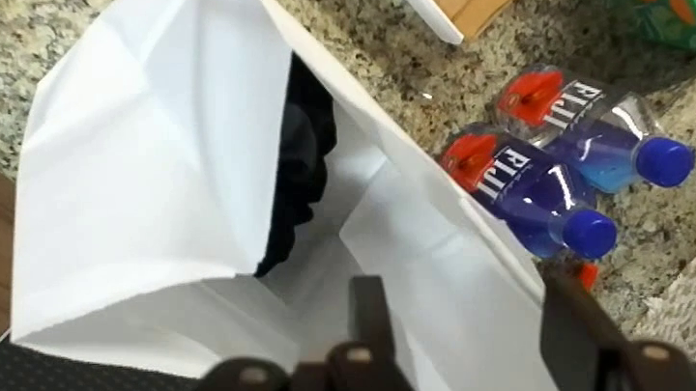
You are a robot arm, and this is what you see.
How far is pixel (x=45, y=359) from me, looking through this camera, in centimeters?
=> ~145.7cm.
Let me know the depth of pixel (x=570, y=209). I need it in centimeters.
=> ~48.0cm.
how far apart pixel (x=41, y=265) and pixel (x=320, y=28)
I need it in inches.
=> ~13.6in.
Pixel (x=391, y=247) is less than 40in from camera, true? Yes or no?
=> Yes.
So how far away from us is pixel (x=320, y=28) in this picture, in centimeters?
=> ~53.9cm.
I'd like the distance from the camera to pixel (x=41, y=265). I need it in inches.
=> ~9.3in.
